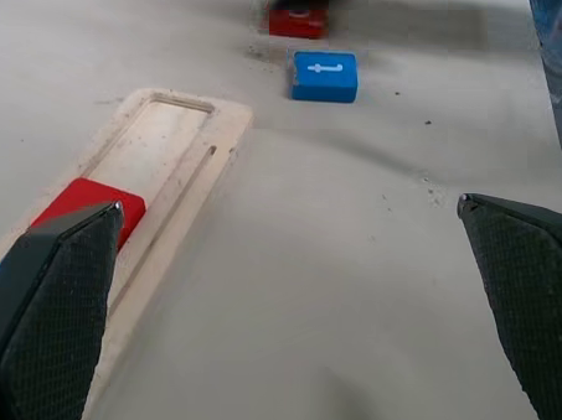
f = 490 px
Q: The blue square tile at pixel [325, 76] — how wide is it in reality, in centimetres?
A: 3.1 centimetres
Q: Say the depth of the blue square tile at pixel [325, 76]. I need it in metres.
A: 0.238 metres
